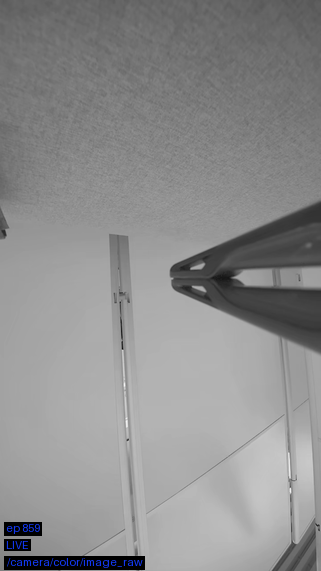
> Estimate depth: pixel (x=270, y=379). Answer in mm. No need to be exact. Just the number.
1158
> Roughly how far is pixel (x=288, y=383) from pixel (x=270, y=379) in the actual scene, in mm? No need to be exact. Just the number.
158
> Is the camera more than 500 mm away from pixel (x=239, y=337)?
yes
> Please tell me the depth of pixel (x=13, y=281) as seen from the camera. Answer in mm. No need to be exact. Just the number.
573
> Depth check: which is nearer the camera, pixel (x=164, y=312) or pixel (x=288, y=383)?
pixel (x=164, y=312)
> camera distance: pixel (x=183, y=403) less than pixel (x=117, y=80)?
no
